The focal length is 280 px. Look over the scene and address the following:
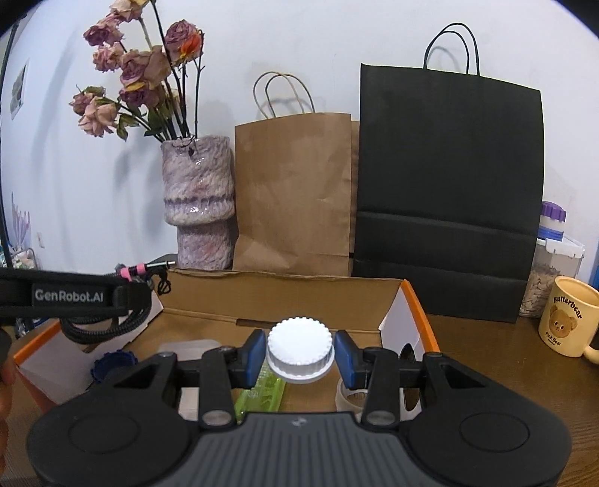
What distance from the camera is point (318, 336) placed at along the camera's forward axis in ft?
0.468

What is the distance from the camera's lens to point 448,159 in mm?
289

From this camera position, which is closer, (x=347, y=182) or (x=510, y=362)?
(x=510, y=362)

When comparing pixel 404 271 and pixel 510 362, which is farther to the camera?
pixel 404 271

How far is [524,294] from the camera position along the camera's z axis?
0.976ft

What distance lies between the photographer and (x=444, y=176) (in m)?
0.298

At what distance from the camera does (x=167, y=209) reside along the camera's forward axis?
0.443 metres

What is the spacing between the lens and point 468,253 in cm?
31.5

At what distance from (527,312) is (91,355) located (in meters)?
0.577

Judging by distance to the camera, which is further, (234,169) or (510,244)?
(234,169)

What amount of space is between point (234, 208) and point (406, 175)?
302mm

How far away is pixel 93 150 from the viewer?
0.641m

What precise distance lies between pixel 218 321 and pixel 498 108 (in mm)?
455

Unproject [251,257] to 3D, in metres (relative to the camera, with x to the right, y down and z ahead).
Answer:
(-0.086, -0.023, 0.482)

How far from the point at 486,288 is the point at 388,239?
0.510ft

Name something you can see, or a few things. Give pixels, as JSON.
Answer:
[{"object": "yellow mug", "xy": [565, 322]}]

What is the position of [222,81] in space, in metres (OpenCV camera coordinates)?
(-0.154, -0.376, 0.445)

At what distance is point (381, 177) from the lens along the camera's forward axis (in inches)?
12.92
